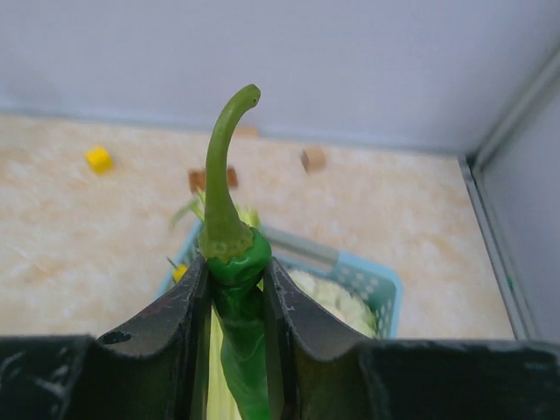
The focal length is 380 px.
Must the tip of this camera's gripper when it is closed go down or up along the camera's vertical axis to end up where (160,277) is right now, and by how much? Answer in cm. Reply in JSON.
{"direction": "down", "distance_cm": 5.7}

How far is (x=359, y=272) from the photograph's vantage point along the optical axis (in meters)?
0.381

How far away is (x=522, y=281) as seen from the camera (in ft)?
1.665

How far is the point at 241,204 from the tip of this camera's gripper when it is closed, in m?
0.361

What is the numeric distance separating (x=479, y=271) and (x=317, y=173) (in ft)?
0.798

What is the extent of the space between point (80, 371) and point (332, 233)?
47.3 centimetres

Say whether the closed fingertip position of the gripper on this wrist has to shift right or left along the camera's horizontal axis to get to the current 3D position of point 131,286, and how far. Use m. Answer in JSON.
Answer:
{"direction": "left", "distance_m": 0.154}

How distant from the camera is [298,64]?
512 millimetres

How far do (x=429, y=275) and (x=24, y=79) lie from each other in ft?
2.074

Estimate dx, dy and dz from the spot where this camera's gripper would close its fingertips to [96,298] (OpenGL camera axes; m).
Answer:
(-0.189, -0.078, -0.257)

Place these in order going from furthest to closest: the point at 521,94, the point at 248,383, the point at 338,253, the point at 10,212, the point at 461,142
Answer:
the point at 461,142 → the point at 521,94 → the point at 10,212 → the point at 338,253 → the point at 248,383

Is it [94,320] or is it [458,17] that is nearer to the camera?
[94,320]

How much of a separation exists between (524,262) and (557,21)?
0.292 meters

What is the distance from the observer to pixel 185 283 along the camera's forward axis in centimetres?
10.6

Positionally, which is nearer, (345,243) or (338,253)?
(338,253)

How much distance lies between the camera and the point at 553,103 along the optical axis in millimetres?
495

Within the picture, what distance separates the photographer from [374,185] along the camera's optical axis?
21.81 inches

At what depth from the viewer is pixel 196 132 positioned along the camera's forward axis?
1.884 feet

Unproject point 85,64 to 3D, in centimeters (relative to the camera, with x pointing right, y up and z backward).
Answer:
(-27.6, 20.7, -51.4)

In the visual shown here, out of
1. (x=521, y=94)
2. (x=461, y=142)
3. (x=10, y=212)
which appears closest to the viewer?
(x=10, y=212)

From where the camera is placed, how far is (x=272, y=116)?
1.919 feet

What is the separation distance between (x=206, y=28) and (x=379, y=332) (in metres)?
0.407

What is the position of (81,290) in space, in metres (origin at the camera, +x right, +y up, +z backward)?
(-0.224, -0.090, -0.408)

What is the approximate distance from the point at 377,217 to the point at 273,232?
19.2 centimetres

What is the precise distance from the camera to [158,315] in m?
0.086

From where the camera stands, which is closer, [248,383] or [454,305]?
[248,383]

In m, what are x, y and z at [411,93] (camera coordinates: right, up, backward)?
(0.184, 0.164, -0.546)
